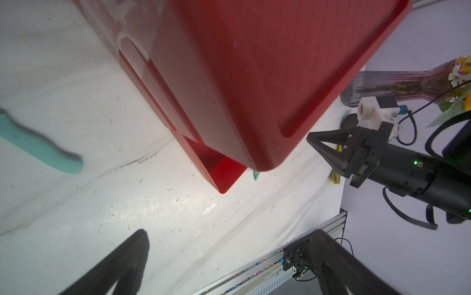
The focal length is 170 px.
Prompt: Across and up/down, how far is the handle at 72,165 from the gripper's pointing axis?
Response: Left: 7.6 in, then down: 0.9 in.

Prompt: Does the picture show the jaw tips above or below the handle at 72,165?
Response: Below.

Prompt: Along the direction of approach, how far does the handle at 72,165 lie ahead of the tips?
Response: 4.2 in.

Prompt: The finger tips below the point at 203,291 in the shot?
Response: No.

